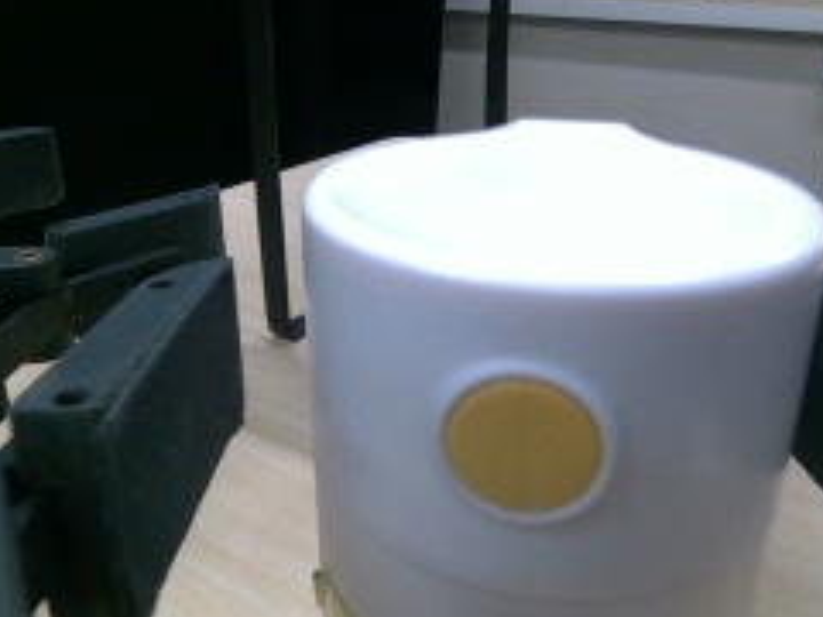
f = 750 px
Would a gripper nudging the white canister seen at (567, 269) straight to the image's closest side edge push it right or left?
right

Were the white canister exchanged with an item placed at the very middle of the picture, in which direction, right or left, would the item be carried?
right

